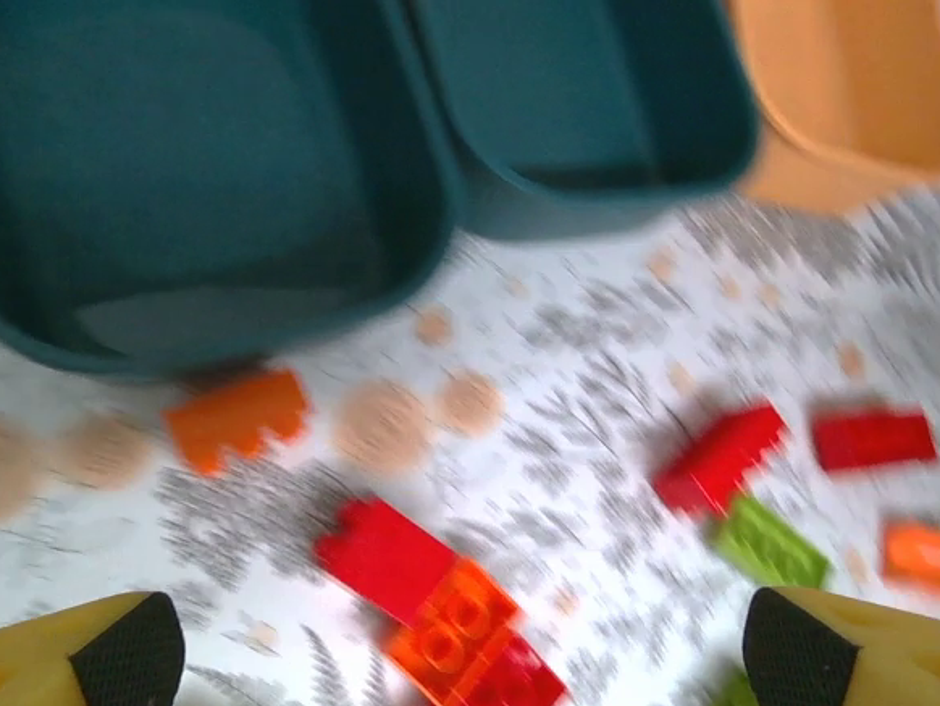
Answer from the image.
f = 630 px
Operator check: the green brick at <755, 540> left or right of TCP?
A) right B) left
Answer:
A
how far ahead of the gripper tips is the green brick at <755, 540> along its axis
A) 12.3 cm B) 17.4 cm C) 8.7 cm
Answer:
B
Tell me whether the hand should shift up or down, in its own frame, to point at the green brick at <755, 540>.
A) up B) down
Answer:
B
